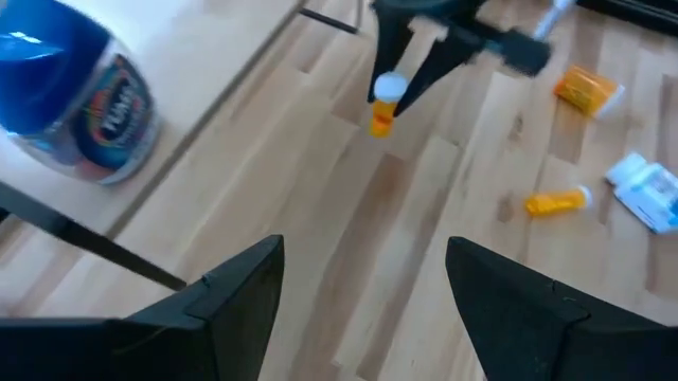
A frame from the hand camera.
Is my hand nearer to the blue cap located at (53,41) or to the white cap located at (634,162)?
The blue cap.
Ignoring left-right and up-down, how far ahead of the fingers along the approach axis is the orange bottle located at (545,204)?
About 254 mm.
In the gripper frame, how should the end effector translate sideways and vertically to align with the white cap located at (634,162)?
Right: 318 mm, down: 42 mm.
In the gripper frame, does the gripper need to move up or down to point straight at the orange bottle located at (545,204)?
Down.
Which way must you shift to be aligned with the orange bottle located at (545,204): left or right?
Right.
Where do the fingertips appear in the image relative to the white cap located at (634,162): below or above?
Below.
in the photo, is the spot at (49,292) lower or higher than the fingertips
Lower.
